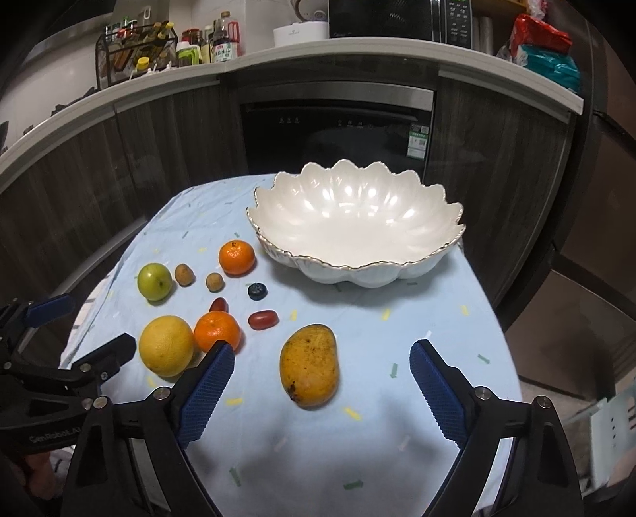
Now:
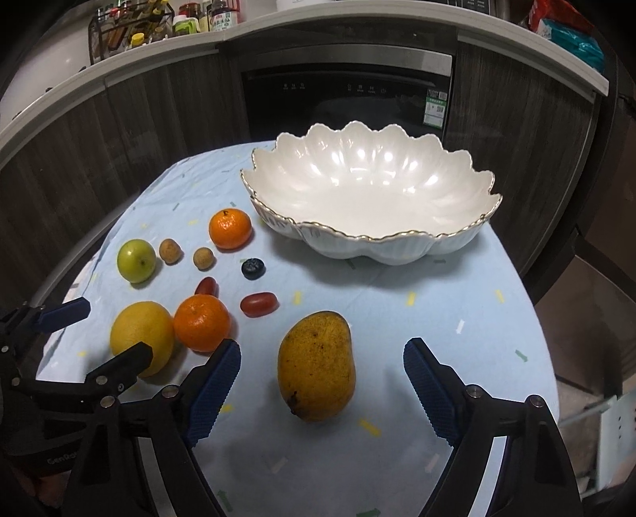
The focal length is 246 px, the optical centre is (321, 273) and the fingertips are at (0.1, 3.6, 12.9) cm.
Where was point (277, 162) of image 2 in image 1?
[275, 199]
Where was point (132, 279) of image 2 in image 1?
[151, 297]
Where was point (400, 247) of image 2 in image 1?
[373, 274]
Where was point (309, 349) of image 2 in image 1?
[304, 350]
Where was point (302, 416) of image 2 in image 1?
[299, 401]
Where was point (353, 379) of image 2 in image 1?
[338, 373]
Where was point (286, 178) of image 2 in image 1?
[284, 213]
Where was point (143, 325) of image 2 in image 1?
[171, 333]
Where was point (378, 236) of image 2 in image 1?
[356, 265]
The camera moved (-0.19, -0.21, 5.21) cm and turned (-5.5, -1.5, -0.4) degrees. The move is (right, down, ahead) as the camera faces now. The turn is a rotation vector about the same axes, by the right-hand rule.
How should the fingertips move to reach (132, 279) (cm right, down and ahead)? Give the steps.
Match in image 1: (151, 297)
Lens distortion: too large to triangulate
Depth ~ 20.3 cm
Right of the camera ~ -20.0 cm
Down from the camera ~ 0.6 cm
Offset = (right, down, depth) - fingertips = (-20.0, 0.6, 20.3) - (0.1, 3.6, 12.9) = (-20.1, -3.0, 7.4) cm
Between the fingers? no
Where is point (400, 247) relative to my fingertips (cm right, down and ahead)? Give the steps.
Match in image 1: (373, 274)
Lens distortion: too large to triangulate
Depth ~ 15.9 cm
Right of the camera ~ 5.3 cm
Down from the camera ~ -1.8 cm
Offset = (right, down, depth) - fingertips = (5.3, -1.8, 15.9) - (0.1, 3.6, 12.9) = (5.2, -5.4, 3.0) cm
Between the fingers? no
